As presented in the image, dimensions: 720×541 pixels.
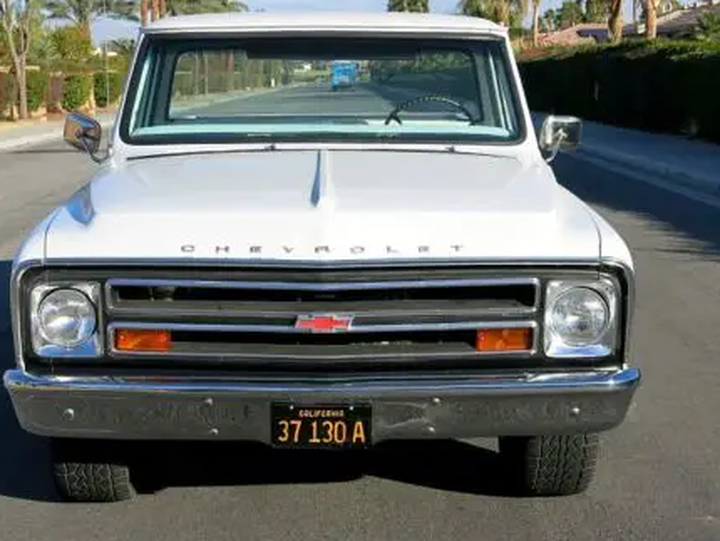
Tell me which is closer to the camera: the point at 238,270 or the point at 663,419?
the point at 238,270

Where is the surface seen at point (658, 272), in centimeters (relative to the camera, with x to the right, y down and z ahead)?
(245, 1, 1119)

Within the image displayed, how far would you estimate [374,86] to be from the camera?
6.38 m

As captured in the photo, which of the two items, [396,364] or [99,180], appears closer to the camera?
[396,364]

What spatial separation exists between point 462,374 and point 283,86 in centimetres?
240

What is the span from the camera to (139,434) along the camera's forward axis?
453cm

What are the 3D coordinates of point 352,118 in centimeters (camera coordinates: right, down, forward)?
(-3, -70, 630)

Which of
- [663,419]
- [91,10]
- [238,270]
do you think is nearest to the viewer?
[238,270]

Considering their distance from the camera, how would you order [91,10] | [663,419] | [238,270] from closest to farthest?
[238,270], [663,419], [91,10]

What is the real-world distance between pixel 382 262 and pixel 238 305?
0.50 meters

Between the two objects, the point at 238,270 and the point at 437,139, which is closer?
the point at 238,270

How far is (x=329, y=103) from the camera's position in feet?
20.8

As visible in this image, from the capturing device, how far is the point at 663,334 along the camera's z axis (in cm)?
864

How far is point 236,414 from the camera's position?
14.7 ft

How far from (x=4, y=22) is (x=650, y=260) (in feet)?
120

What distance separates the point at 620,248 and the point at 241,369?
1337 mm

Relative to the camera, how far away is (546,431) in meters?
4.61

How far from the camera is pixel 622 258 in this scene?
4.57m

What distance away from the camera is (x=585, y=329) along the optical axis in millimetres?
4608

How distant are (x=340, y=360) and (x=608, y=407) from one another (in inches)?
36.3

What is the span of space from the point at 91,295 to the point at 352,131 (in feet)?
6.32

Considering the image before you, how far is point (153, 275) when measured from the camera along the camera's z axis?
4476 mm

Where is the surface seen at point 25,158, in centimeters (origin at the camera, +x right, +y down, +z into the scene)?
(-671, -225, 2723)
